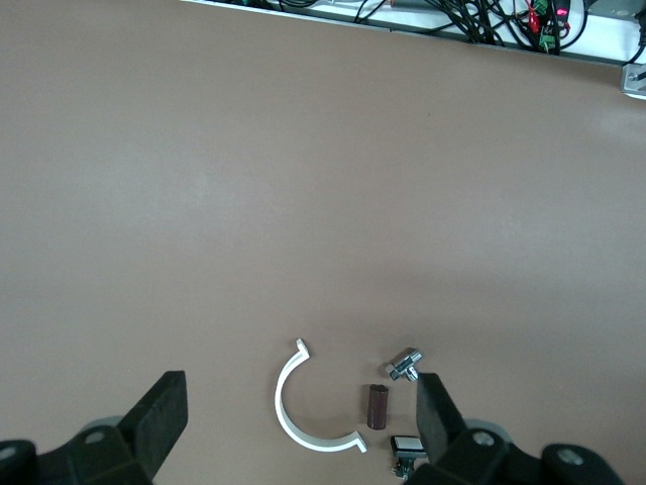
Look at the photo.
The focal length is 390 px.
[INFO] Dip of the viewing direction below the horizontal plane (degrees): 87
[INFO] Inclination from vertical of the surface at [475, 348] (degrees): 90
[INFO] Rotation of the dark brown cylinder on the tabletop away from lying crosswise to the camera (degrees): 85
